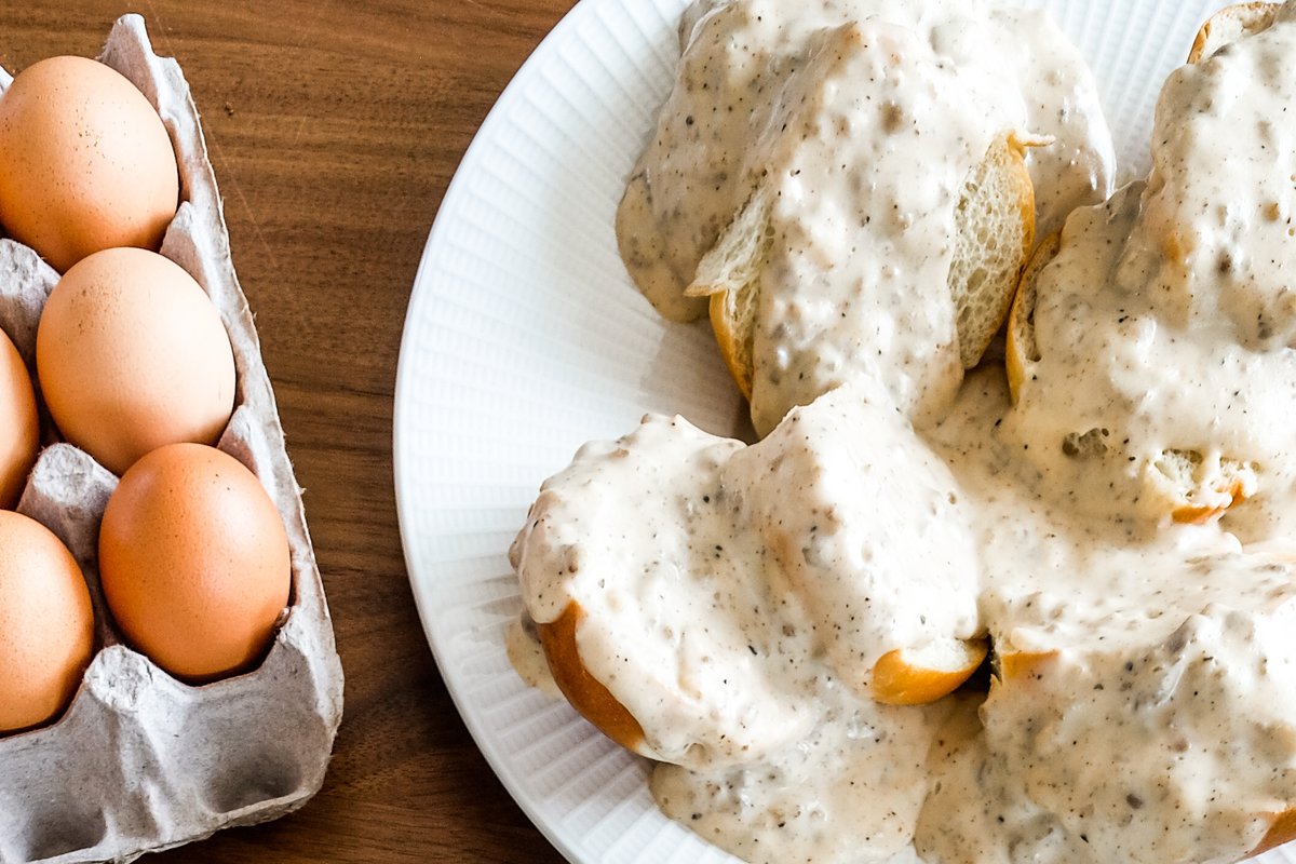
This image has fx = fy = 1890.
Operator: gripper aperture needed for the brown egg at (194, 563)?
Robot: 4.2 cm
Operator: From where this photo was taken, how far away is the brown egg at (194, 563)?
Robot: 42.3 cm
